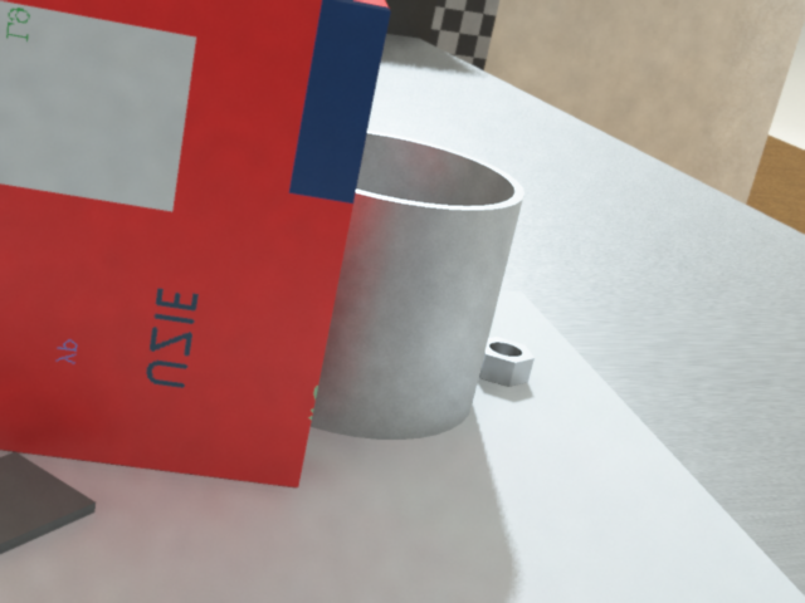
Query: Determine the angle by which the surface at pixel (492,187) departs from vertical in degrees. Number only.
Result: 0
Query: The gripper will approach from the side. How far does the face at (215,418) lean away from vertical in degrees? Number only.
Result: 0
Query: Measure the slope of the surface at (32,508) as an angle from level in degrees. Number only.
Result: 0
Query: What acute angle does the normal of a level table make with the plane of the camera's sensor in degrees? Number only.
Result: 20
